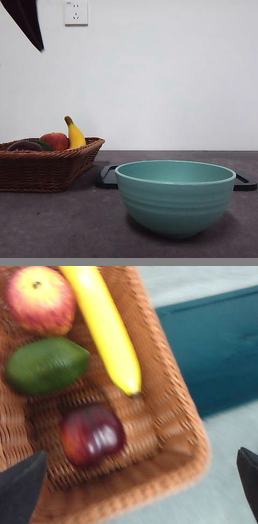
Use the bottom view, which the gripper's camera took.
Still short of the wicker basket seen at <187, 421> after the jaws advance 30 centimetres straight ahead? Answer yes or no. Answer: no
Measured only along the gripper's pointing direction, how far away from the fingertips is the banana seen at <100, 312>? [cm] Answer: 21.7 centimetres
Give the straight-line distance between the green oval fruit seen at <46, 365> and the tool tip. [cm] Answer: 18.8 centimetres
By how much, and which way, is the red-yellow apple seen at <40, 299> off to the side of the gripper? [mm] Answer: left: 104 millimetres
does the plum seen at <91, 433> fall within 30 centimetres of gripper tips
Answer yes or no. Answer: yes
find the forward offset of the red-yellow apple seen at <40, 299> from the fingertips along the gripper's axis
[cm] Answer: 18.8 centimetres
